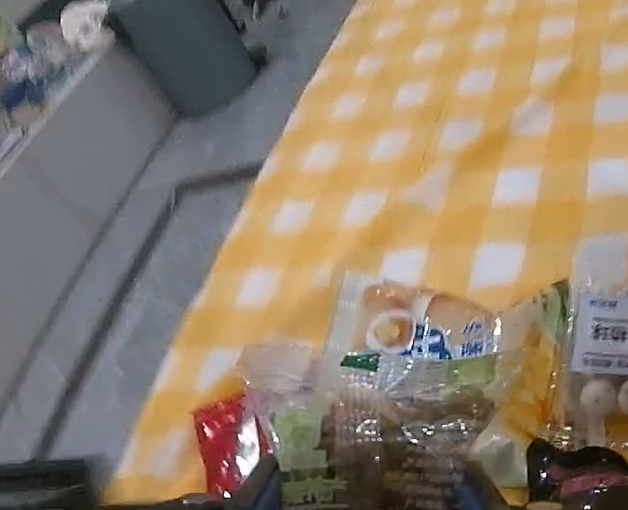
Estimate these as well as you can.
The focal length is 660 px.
camera range to pixel (x=186, y=33):
64.4 inches
foreground pick, pixel (x=624, y=10) vs pixel (x=173, y=441):
pixel (x=173, y=441)
dist pixel (x=196, y=233) to pixel (x=173, y=441):
40.2 inches
camera proximity pixel (x=238, y=420) vs pixel (x=23, y=179):
pixel (x=238, y=420)
measured depth of pixel (x=196, y=233):
53.4 inches
pixel (x=535, y=410) distance from viewpoint:
9.9 inches
